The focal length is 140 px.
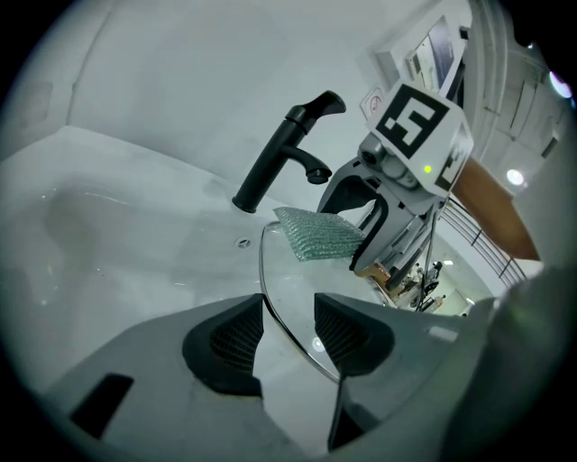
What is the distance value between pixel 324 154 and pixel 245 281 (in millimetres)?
364

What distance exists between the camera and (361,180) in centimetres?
15.3

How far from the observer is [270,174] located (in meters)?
0.19

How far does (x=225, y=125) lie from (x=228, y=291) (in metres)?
0.30

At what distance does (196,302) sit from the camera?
0.550 feet

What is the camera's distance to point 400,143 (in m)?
0.09

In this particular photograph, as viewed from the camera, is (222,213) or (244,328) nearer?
(244,328)

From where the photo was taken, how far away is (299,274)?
337 millimetres

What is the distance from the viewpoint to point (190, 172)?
18.3 cm

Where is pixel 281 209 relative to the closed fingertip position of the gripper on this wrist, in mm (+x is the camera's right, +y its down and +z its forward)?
(-17, -76, 55)

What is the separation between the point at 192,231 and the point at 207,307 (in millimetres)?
125

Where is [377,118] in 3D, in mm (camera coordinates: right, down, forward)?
(85, -105, 96)

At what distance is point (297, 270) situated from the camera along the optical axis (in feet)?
1.08

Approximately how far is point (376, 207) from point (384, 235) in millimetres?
553

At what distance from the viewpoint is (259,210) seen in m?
0.25

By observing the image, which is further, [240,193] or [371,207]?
[371,207]

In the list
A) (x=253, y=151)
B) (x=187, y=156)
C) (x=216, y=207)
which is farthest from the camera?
(x=253, y=151)

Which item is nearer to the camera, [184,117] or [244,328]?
[244,328]

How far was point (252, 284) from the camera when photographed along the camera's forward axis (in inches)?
9.90

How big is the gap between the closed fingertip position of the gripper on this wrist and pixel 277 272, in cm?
19.4

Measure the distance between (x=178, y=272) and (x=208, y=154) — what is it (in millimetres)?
214

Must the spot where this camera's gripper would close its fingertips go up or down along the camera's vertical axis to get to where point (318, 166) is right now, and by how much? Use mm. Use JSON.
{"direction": "up", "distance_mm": 119}

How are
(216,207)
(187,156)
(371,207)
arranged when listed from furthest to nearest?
(371,207)
(187,156)
(216,207)

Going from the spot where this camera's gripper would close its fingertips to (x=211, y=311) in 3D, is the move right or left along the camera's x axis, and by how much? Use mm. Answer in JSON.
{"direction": "left", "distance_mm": 48}

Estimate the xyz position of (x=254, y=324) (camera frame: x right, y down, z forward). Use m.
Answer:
(-0.023, 0.064, 0.078)

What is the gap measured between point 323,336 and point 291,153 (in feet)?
0.63

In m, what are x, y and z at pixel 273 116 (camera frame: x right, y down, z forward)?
(-0.031, -0.225, 0.229)
